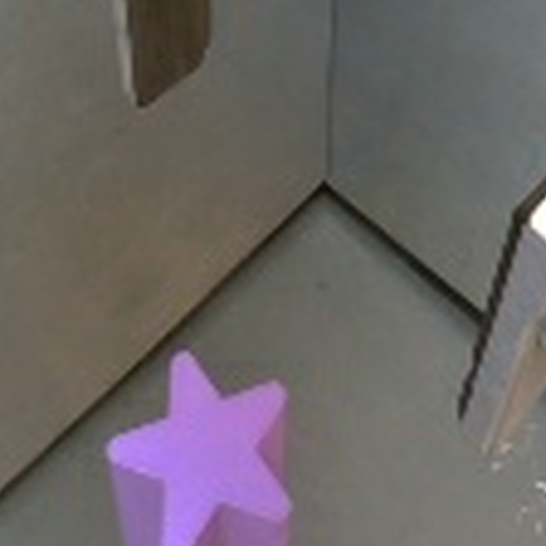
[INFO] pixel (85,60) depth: 0.36 m.
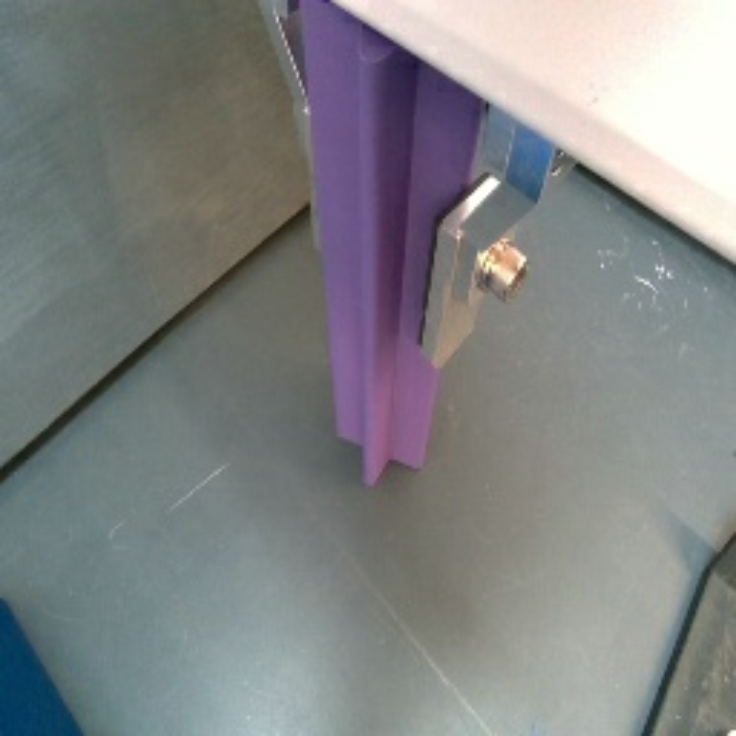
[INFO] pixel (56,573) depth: 0.19 m.
